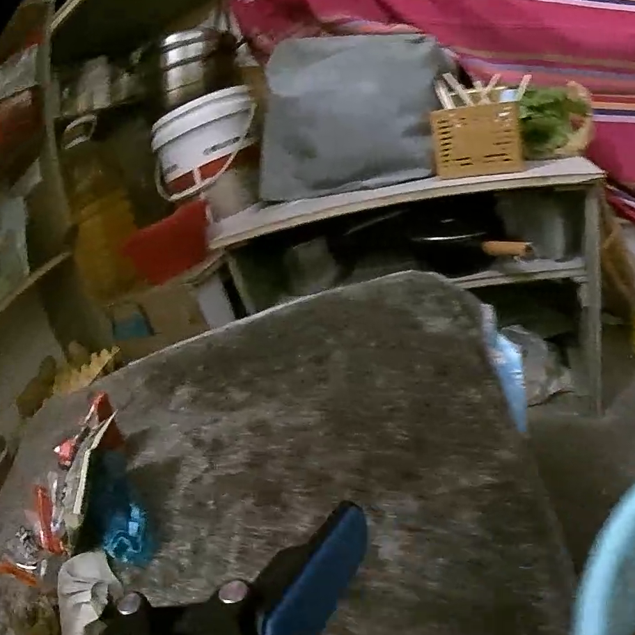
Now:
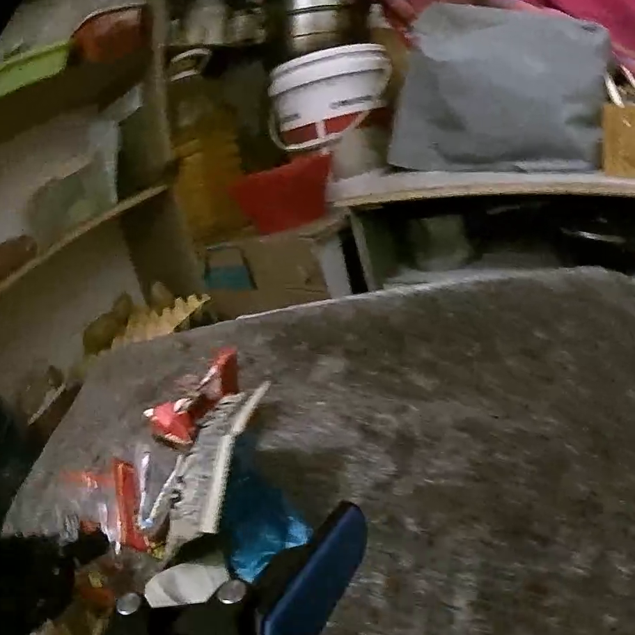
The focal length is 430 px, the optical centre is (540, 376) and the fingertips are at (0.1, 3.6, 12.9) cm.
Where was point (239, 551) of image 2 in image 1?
[105, 533]
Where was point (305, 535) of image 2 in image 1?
[140, 517]
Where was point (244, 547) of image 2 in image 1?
[107, 529]
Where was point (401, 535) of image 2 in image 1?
[204, 513]
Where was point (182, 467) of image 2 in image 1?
[66, 477]
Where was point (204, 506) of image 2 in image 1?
[75, 497]
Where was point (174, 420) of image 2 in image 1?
[70, 451]
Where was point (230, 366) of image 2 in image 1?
[103, 403]
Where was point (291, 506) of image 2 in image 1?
[136, 499]
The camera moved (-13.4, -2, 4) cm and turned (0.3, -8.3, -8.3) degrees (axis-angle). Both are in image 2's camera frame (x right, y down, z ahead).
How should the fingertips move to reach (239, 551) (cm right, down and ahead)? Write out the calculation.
Same point in image 1: (105, 533)
Lens distortion: too large to triangulate
Depth by eye ≈ 16.2 cm
Right of the camera ≈ -15.0 cm
Down from the camera ≈ 8.7 cm
From the fingertips = (right, down, depth) − fingertips = (-15.0, 8.7, 16.2) − (0.1, 3.6, 12.9) = (-15.1, 5.1, 3.3) cm
If I closed now, would that point be between the fingertips? no
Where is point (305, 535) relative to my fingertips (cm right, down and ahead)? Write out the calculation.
Same point in image 1: (140, 517)
Lens distortion: too large to triangulate
Depth by eye ≈ 17.5 cm
Right of the camera ≈ -11.4 cm
Down from the camera ≈ 7.7 cm
From the fingertips = (right, down, depth) − fingertips = (-11.4, 7.7, 17.5) − (0.1, 3.6, 12.9) = (-11.5, 4.1, 4.6) cm
If I closed now, would that point be between the fingertips? no
